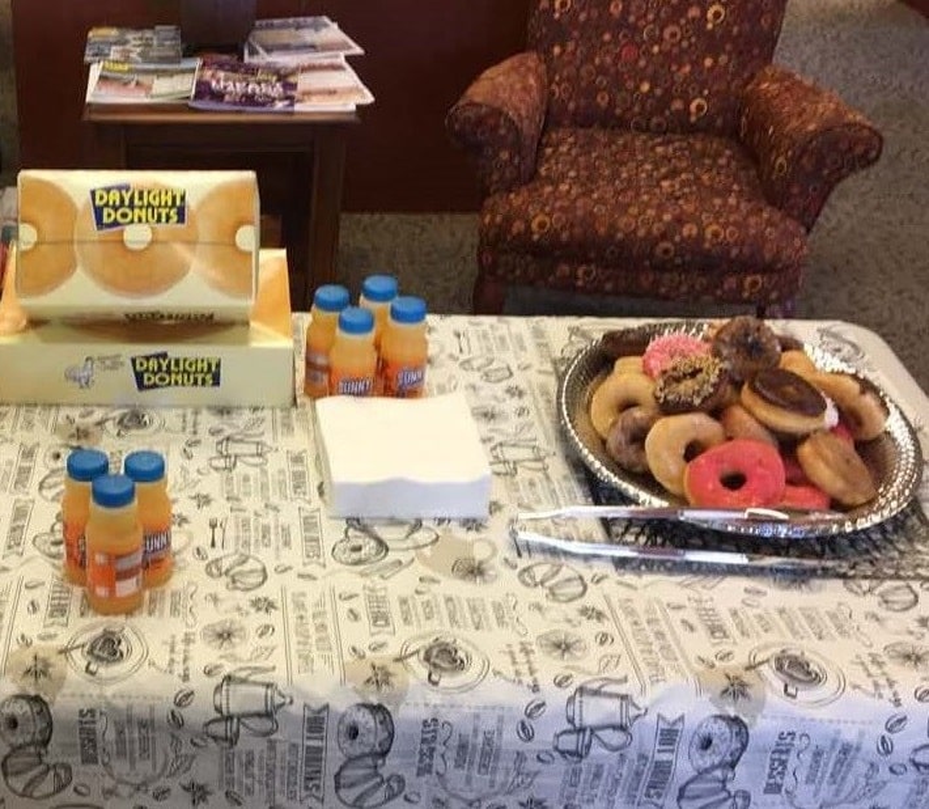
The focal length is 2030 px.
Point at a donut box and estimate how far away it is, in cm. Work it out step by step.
Location: (138, 244)
Edges: (20, 244), (258, 246)
Apparent size = √((258 − 20)² + (246 − 244)²) = 238 px
Real size ≈ 22.8 cm
Depth = focal length × real size ÷ apparent size = 2030 × 22.8 ÷ 238 = 194.5 cm
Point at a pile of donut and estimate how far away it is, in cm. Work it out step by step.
Location: (736, 418)
Edges: (597, 386), (877, 436)
Apparent size = √((877 − 597)² + (436 − 386)²) = 284 px
Real size ≈ 27.0 cm
Depth = focal length × real size ÷ apparent size = 2030 × 27.0 ÷ 284 = 193.0 cm
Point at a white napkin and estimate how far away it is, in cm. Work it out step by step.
Location: (402, 457)
Edges: (319, 441), (490, 474)
Apparent size = √((490 − 319)² + (474 − 441)²) = 174 px
Real size ≈ 16.2 cm
Depth = focal length × real size ÷ apparent size = 2030 × 16.2 ÷ 174 = 189.0 cm
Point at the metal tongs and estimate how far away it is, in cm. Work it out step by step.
Location: (681, 516)
Edges: (510, 529), (843, 516)
Apparent size = √((843 − 510)² + (529 − 516)²) = 333 px
Real size ≈ 30.3 cm
Depth = focal length × real size ÷ apparent size = 2030 × 30.3 ÷ 333 = 184.7 cm
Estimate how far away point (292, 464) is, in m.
1.94
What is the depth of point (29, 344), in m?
1.95
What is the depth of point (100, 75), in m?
2.81
